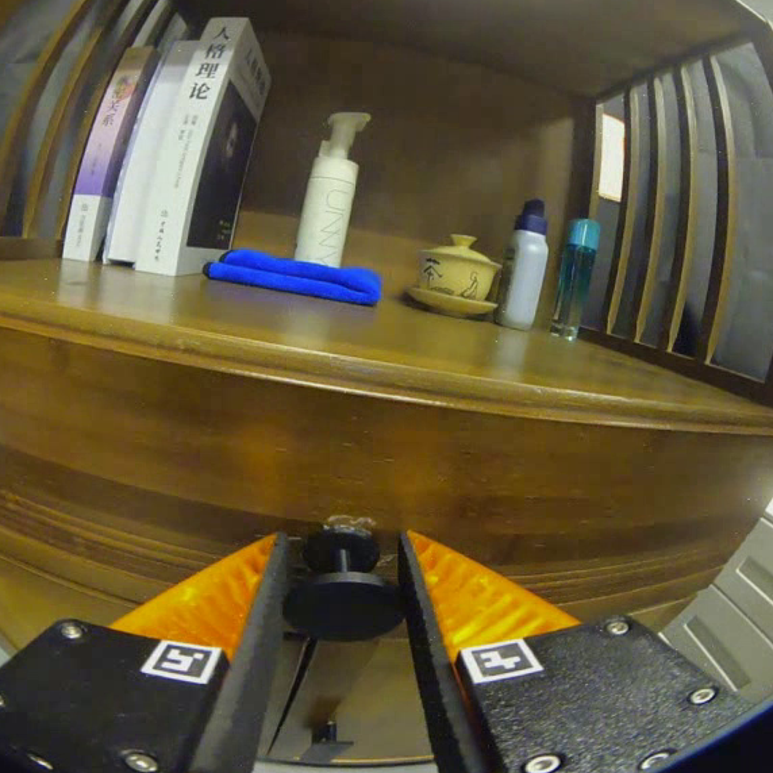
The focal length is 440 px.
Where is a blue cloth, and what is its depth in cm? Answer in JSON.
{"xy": [350, 284], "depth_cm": 33.2}
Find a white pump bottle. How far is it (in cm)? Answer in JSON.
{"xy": [326, 210], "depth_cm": 36.5}
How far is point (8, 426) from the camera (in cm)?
13.9
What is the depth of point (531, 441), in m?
0.149
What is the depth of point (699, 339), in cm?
25.7
